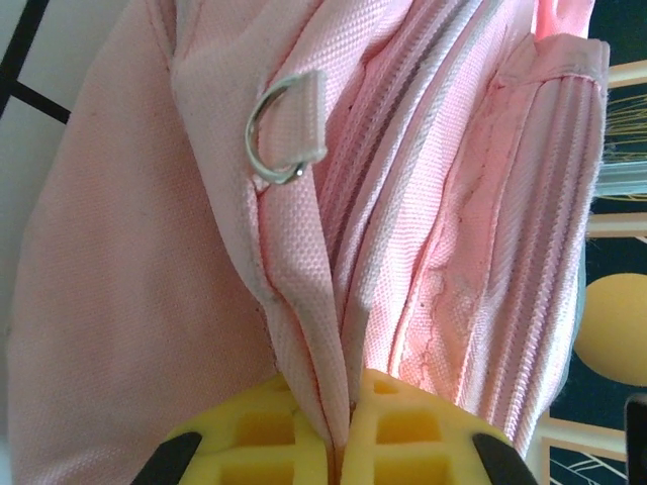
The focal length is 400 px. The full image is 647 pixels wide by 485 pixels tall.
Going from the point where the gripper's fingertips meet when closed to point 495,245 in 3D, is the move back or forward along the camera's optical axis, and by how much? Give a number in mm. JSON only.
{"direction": "forward", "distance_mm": 26}

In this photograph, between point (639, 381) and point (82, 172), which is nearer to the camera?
point (82, 172)

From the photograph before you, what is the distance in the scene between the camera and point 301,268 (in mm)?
64

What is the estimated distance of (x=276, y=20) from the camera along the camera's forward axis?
0.220 feet

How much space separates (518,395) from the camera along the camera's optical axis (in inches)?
4.45

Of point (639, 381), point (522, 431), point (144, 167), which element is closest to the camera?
point (144, 167)

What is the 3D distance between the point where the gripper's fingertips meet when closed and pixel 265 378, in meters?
0.01

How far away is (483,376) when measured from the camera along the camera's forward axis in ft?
0.38

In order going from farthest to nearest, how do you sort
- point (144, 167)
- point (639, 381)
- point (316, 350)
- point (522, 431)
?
point (639, 381)
point (522, 431)
point (144, 167)
point (316, 350)

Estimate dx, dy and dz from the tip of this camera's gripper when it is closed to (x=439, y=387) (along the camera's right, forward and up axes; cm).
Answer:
(3.4, 2.7, -0.9)

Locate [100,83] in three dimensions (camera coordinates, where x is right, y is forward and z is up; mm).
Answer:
(-50, 90, 37)

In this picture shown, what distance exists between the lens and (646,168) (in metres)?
0.66

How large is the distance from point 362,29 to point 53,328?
90 millimetres

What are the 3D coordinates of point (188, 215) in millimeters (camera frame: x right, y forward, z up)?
(-29, 88, 6)

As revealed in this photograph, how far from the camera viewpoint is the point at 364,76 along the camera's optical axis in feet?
0.27

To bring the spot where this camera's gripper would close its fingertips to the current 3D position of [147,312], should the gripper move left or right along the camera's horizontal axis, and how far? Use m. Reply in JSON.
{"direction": "left", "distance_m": 0.040}

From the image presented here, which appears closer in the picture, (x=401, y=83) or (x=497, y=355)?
(x=401, y=83)

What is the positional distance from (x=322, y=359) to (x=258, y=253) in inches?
0.81

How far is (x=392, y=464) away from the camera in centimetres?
5.9

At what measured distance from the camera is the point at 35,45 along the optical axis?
97 mm

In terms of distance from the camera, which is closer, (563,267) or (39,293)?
(39,293)

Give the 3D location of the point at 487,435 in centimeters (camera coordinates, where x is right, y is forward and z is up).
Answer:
(2.7, 6.4, -3.1)

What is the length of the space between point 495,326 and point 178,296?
0.290ft

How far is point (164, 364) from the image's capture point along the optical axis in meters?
0.09

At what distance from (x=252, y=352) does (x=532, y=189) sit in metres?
0.10

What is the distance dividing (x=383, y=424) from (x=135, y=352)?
0.06 meters

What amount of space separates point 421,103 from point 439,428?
0.203 feet
